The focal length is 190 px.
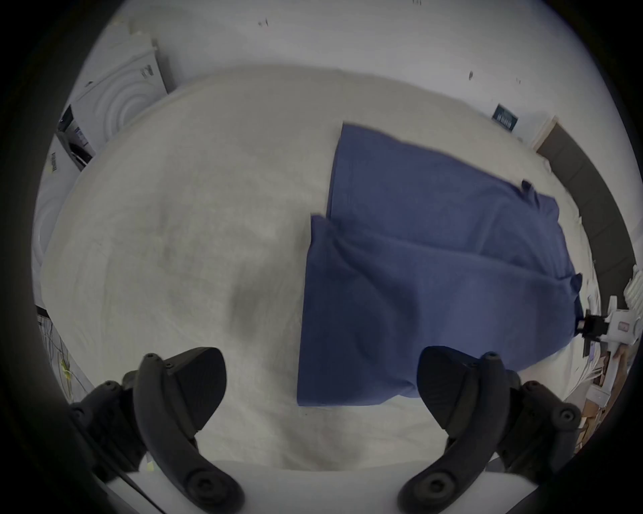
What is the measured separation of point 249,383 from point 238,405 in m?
0.03

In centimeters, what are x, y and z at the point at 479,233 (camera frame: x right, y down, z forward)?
(21.1, -3.3, 19.7)

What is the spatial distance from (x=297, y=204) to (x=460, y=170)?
0.28 metres

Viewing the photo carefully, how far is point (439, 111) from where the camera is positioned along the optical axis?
0.37 meters

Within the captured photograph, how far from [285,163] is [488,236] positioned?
0.960ft

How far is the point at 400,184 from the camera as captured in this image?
213mm

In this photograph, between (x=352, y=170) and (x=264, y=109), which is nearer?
(x=352, y=170)

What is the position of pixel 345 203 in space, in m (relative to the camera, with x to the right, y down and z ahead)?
(0.025, -0.058, 0.195)

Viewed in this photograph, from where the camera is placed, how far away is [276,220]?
18.3 centimetres

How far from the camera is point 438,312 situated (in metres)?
0.16

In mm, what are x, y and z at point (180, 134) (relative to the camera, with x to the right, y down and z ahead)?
(-286, -251, 258)

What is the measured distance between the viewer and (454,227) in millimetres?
196

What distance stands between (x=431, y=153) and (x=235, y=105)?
41.1 cm

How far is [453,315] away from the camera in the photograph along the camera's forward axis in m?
0.16

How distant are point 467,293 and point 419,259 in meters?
0.07

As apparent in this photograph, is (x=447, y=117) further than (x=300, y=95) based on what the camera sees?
Yes

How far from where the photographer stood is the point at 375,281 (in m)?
0.16

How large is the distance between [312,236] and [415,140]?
26.8 centimetres

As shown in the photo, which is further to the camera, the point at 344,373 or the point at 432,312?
the point at 432,312

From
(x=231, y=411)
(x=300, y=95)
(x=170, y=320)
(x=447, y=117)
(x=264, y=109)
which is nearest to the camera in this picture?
(x=231, y=411)

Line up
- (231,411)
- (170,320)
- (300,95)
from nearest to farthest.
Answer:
(231,411) < (170,320) < (300,95)

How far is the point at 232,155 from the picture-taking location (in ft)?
0.73

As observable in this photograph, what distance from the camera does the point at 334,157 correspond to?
226mm
